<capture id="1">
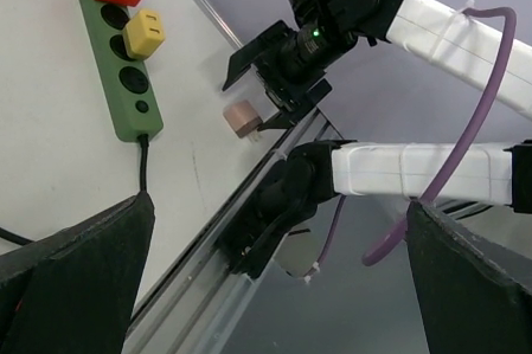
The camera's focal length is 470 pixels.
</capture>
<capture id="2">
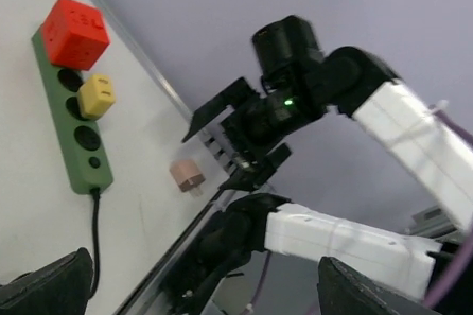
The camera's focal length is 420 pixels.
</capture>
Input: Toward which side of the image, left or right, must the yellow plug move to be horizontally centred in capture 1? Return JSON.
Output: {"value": "right"}
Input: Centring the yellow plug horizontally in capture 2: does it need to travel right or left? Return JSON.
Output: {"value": "right"}
